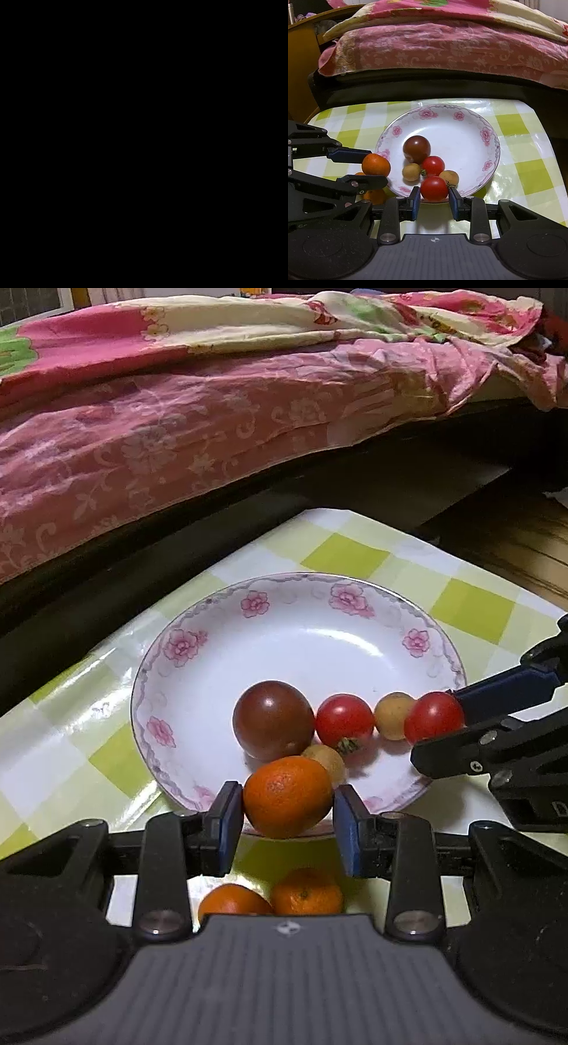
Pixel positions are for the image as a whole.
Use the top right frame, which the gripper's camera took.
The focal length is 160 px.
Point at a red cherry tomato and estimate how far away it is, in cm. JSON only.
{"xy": [434, 188], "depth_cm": 14.5}
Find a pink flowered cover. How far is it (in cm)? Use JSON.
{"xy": [456, 43], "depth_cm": 25.8}
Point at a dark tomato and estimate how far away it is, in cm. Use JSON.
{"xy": [417, 149], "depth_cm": 21.6}
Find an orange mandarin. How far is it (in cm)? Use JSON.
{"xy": [375, 165], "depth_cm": 16.9}
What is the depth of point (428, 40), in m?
0.262
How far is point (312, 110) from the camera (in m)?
0.647
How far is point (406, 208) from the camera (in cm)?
10.2
